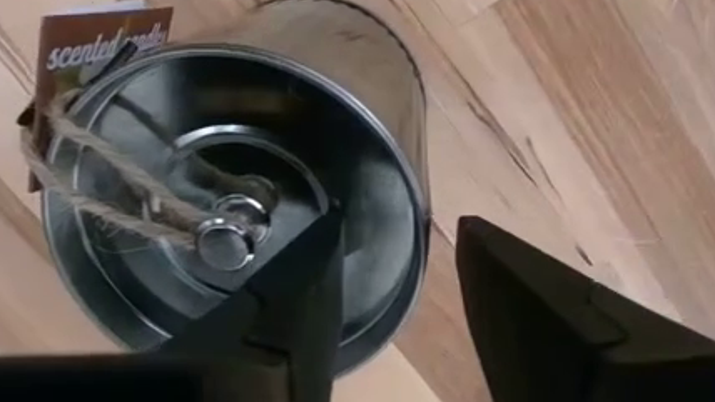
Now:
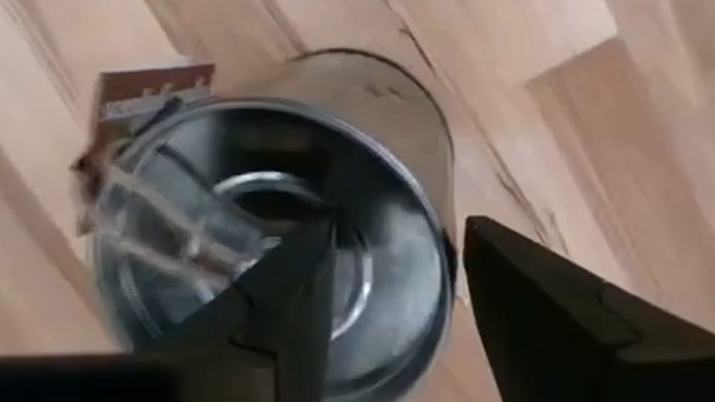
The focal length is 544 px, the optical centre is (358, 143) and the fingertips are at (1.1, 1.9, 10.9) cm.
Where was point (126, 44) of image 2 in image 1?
[65, 4]
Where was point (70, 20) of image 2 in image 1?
out of view
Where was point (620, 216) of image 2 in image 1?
[600, 138]
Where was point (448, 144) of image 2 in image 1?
[417, 81]
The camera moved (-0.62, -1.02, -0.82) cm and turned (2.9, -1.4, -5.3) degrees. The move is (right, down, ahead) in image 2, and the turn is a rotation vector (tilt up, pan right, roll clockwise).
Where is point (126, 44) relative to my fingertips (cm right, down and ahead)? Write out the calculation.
Match in image 1: (65, 4)
Lens distortion: small
Corrected for the turn = (65, 4) rotated by (-2.9, 1.4, 5.3) degrees = (98, 9)
Disparity in y = 9 - 44 = -35 px
Pixels from centre = 9 - 143 = -134 px
Depth = (focal length × move down - pixels from centre × move ahead) / disparity = (544 × (-1.02) - (-134) × (-0.82)) / (-35) = (-554.88 - 109.88) / (-35) = -664.76 / (-35) = 19.0 cm
Right of the camera = (x - centre x) × depth / focal length = (126 - 358) × 19.0 / 544 = -8.1 cm
Down from the camera = (y - centre y) × depth / focal length = (44 - 143) × 19.0 / 544 = -3.5 cm
From the fingertips = (right, down, depth) - fingertips = (-8.1, -3.5, 19.0) - (1.1, 1.9, 10.9) = (-9.2, -5.4, 8.1) cm
Is that point where the fingertips would close? no
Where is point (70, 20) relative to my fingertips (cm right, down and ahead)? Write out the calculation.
Match in image 1: out of view, so can't triangulate
Estimated depth ≈ 20.0 cm
Right of the camera = (x - centre x) × depth / focal length = (70 - 358) × 20.0 / 544 = -10.6 cm
Down from the camera = (y - centre y) × depth / focal length = (20 - 143) × 20.0 / 544 = -4.5 cm
From the fingertips = (right, down, depth) - fingertips = (-10.6, -4.5, 20.0) - (1.1, 1.9, 10.9) = (-11.7, -6.4, 9.1) cm
Is that point where the fingertips would close? no
